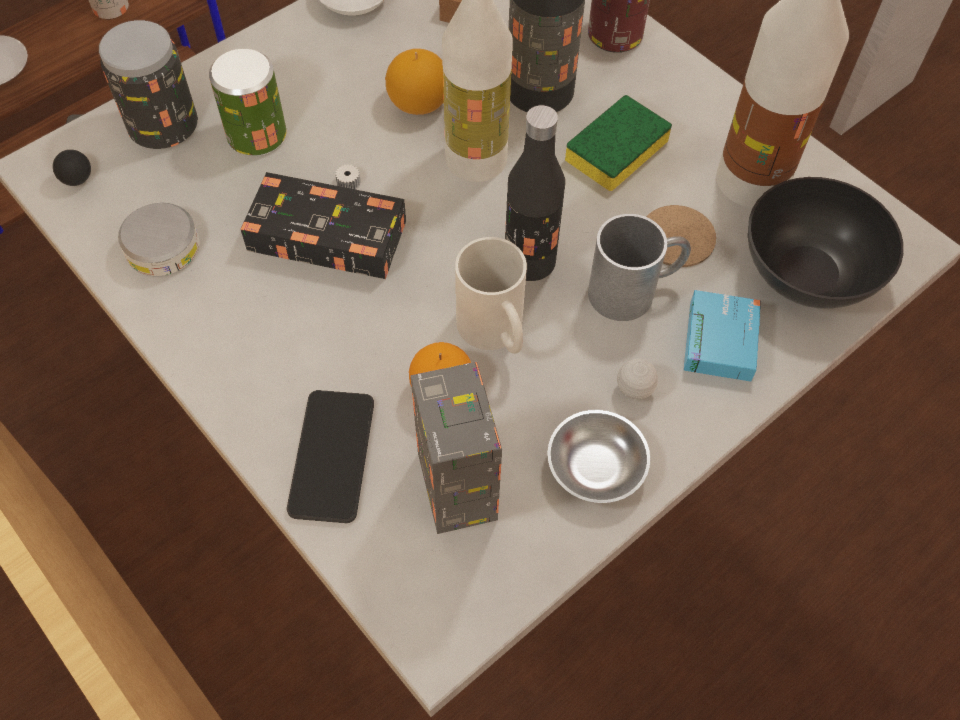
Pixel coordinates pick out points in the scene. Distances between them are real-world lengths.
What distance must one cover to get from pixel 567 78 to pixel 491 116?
0.162m

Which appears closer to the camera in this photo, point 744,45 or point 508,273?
point 508,273

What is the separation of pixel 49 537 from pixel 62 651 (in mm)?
315

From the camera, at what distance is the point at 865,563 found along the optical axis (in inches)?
73.30

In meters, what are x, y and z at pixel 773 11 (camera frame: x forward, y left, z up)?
(1.058, -0.298, 0.354)

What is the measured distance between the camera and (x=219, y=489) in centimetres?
192.4

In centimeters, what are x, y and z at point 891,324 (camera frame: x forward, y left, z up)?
(212.5, -84.0, 7.2)

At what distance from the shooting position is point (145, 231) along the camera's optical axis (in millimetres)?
1172

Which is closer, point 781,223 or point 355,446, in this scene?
point 355,446

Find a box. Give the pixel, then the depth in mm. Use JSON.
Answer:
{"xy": [457, 446], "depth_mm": 896}

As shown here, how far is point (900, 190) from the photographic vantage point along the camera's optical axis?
2307mm

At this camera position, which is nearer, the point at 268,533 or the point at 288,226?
the point at 288,226

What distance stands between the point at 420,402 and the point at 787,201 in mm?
538

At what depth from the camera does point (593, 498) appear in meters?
1.030

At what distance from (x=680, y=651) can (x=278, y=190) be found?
42.20 inches

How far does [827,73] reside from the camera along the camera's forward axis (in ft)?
3.502

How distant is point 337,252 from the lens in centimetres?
116.0

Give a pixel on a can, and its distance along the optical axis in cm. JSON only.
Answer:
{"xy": [248, 101], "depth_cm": 119.5}

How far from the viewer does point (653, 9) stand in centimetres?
260.1
